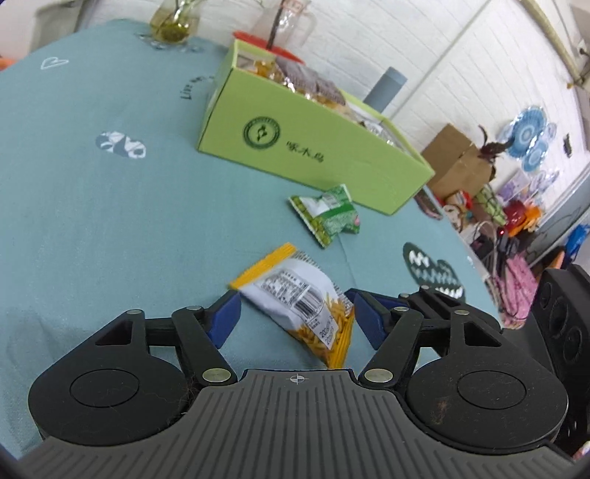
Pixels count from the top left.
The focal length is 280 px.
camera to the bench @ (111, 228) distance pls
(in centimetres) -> 14.8 centimetres from the camera.
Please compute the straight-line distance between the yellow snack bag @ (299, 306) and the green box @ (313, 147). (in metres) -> It comes to 0.168 metres.
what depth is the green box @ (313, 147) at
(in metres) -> 0.271 metres.
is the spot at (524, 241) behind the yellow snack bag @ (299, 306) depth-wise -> yes
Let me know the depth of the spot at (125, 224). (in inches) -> It's roughly 6.1 inches from the lens.
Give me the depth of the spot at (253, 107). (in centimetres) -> Somewhere near 22.4 centimetres.
